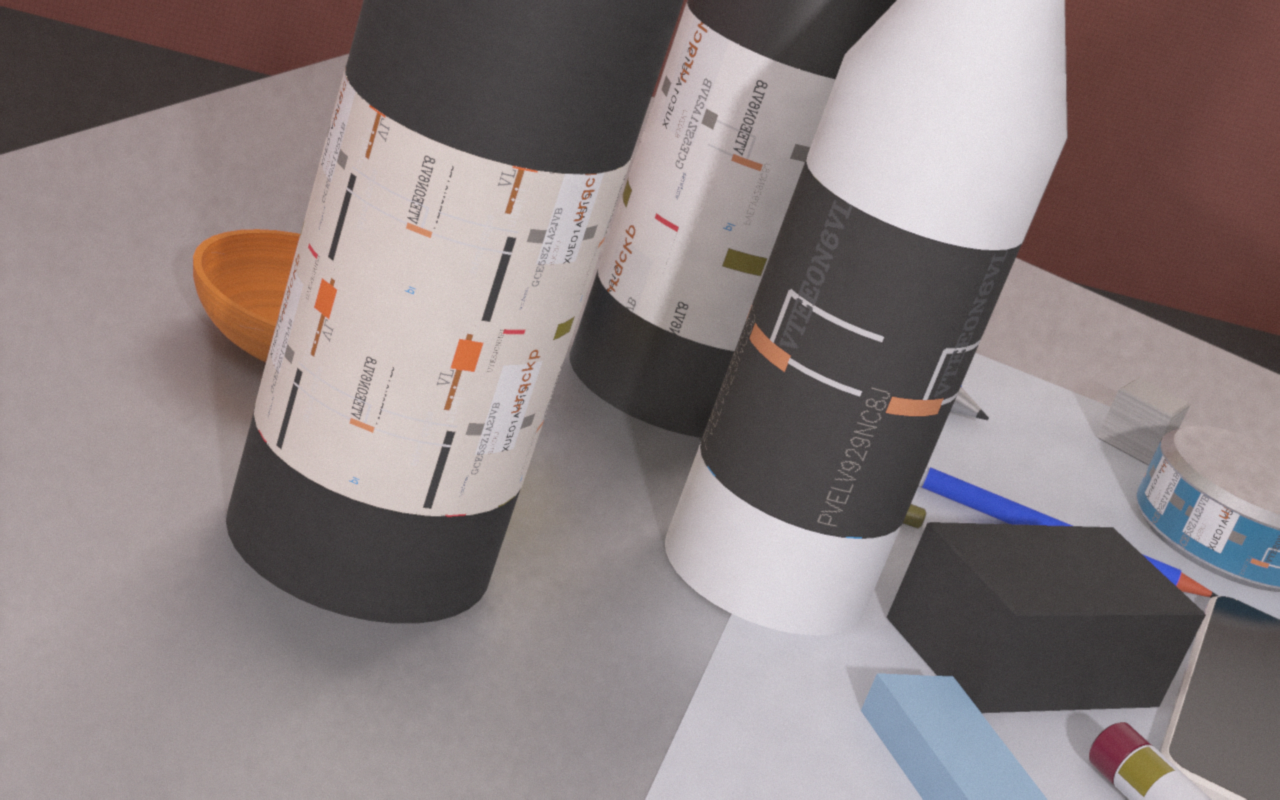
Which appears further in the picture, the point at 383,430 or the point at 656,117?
the point at 656,117

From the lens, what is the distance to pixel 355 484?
62.6 centimetres

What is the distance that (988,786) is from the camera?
0.644 metres

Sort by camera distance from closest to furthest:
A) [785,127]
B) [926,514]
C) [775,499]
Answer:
[775,499], [785,127], [926,514]

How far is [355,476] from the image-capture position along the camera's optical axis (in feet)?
2.051

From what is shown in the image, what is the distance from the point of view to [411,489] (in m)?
0.627

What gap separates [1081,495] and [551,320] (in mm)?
362

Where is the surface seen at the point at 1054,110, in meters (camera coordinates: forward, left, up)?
(0.657, -0.130, 0.091)

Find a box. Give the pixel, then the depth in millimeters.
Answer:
(1044,616), 699 millimeters

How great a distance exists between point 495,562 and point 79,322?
193mm

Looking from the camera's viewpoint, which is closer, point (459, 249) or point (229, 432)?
point (459, 249)

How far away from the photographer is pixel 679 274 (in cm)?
80.9

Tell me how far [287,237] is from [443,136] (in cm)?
25.1

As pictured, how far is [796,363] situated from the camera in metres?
0.685

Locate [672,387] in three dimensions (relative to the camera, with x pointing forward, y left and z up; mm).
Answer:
(826, -13, 5)

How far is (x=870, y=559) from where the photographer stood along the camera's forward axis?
0.719m

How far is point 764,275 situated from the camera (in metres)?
0.704

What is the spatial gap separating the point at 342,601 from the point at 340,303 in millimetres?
96
